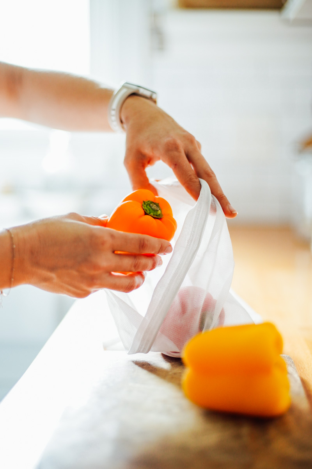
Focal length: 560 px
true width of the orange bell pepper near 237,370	8.5 centimetres.
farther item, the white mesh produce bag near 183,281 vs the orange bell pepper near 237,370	The white mesh produce bag.
